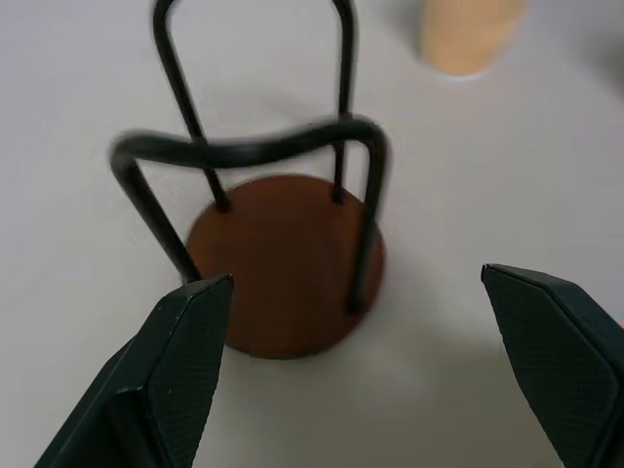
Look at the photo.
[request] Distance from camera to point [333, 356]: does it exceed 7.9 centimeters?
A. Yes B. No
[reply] A
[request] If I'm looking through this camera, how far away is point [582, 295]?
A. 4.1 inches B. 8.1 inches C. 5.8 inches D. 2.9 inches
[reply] D
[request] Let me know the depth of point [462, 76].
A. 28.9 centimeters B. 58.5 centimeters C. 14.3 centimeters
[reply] A
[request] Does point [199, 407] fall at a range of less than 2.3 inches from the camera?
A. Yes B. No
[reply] B
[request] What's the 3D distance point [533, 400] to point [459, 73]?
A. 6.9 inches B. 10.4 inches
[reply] B
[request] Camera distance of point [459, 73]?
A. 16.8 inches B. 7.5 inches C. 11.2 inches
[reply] C
